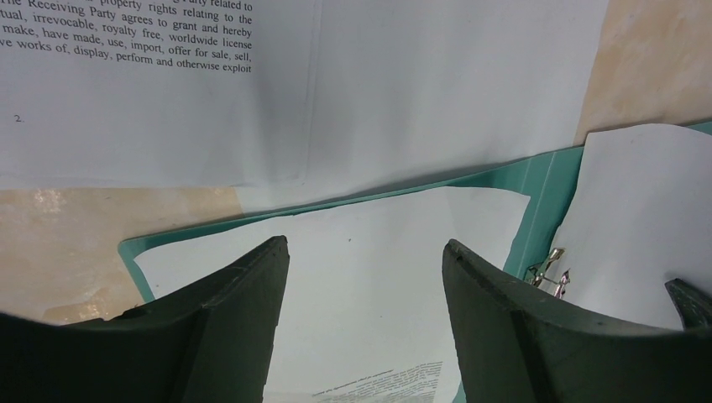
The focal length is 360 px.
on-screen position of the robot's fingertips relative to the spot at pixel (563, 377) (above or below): above
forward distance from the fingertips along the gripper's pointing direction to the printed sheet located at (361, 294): 2.7 cm
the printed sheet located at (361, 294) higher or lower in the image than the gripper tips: lower
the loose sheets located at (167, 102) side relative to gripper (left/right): left
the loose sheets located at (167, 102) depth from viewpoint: 14.2 cm
